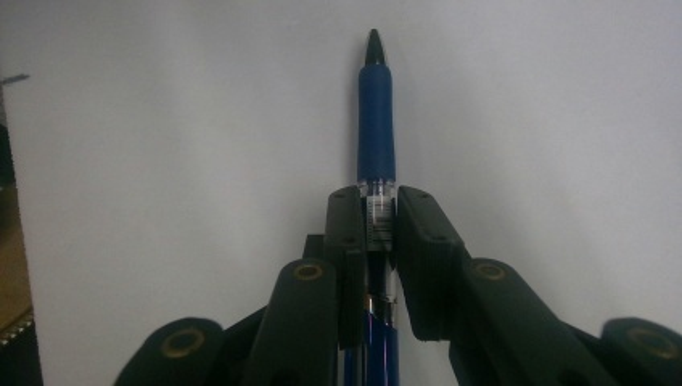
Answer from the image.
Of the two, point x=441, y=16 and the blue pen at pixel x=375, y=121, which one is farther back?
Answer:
Point x=441, y=16.
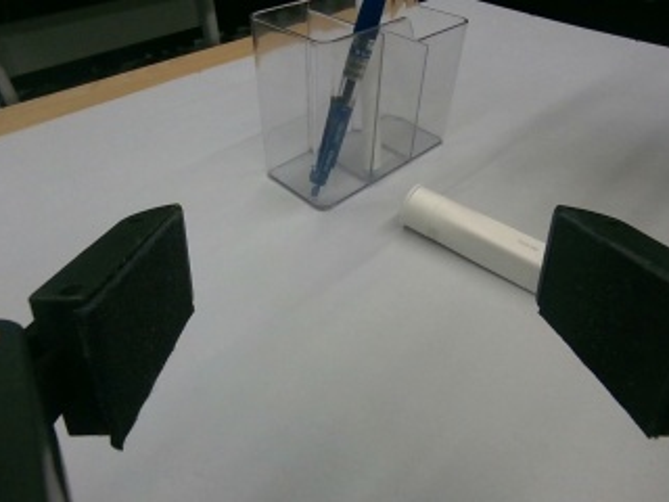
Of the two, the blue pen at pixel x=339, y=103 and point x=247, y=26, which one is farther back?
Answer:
Point x=247, y=26.
